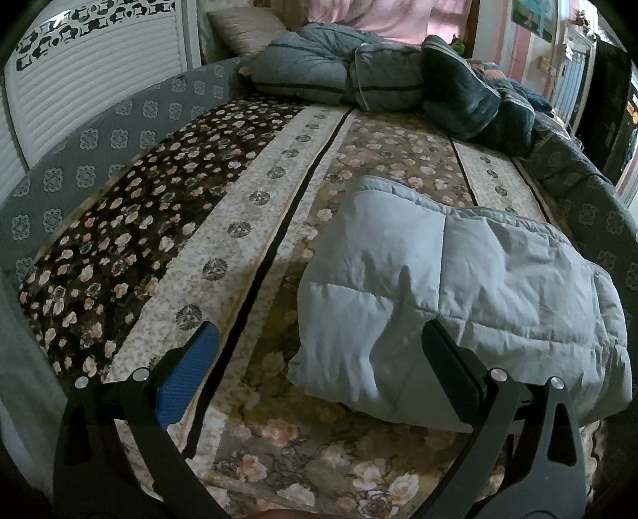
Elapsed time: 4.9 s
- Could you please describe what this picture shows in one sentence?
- A robot gripper is held over a bed with a floral, striped bedspread, on which lie a pale quilted item and a pile of darker padded bedding or clothing.
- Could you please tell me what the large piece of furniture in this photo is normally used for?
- Sleeping or resting
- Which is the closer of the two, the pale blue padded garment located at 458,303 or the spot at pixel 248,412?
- the pale blue padded garment located at 458,303
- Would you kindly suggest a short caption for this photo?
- Gripper above a floral-covered bed
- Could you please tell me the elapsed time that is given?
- 4.9 s
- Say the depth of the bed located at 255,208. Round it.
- 18 inches
